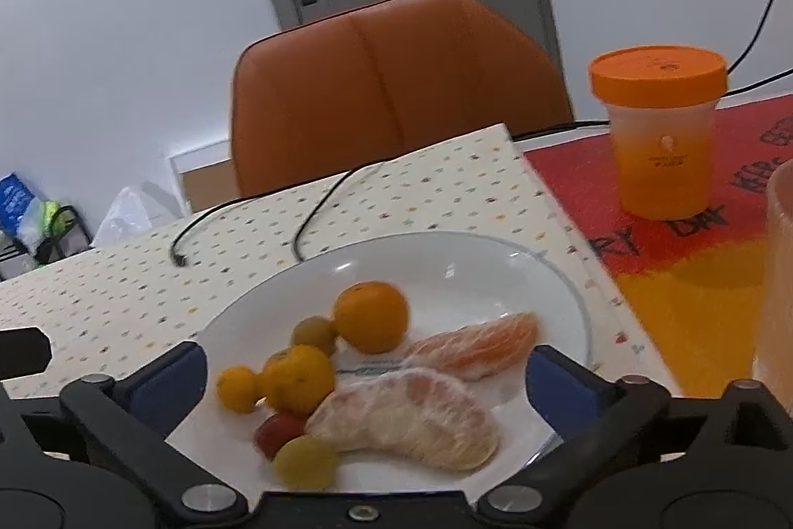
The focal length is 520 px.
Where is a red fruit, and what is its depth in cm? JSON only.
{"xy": [280, 428], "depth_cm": 22.6}
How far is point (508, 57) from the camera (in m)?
0.689
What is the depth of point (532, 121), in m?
0.699
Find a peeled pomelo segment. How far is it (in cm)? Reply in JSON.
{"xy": [482, 349], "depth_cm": 23.4}
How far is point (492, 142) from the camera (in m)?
0.512
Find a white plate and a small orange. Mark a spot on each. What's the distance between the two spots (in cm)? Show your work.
White plate: at (455, 280), depth ≈ 29.5 cm
Small orange: at (369, 312), depth ≈ 27.1 cm
Gap across the image ≈ 5.1 cm
Depth gap = 29.5 - 27.1 = 2.4 cm
Straight-line distance = sqrt(gap across the image^2 + depth gap^2) = sqrt(5.1^2 + 2.4^2) = 5.6 cm
